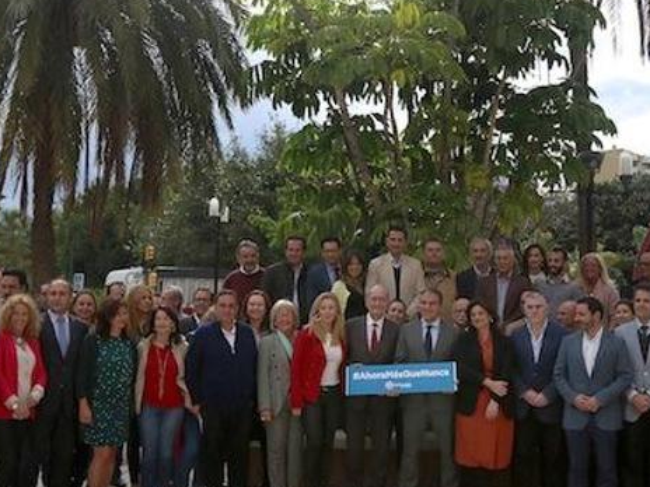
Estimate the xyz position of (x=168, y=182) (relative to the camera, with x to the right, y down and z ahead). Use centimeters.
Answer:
(-277, -109, 1746)

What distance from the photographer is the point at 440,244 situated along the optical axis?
951 centimetres

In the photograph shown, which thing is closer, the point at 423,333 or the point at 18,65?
the point at 423,333

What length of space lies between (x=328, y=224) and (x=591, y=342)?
11.2 ft

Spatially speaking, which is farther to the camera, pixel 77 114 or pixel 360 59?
pixel 77 114

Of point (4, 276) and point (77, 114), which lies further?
point (77, 114)

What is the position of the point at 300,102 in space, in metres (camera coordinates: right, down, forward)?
(-0.26, -1.49, 10.29)

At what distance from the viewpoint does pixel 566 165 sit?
10359 millimetres

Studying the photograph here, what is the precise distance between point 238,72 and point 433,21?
8.49 m

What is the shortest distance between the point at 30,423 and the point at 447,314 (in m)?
3.93

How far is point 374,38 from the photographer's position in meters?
9.46

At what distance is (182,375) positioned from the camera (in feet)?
26.6

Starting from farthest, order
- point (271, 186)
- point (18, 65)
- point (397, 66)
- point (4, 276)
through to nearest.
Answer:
point (271, 186), point (18, 65), point (397, 66), point (4, 276)

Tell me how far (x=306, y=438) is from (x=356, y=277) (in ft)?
6.19

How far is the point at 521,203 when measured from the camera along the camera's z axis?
1060 cm

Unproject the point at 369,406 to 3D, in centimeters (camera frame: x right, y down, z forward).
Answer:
(38, 139, 832)

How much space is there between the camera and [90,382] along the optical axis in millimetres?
7797

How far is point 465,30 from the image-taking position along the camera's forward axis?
10.2 m

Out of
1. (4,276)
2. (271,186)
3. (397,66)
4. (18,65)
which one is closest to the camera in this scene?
(4,276)

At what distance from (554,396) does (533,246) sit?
2.34 meters

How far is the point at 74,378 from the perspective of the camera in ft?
25.6

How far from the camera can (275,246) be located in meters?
11.4

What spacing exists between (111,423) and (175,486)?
3.14 ft
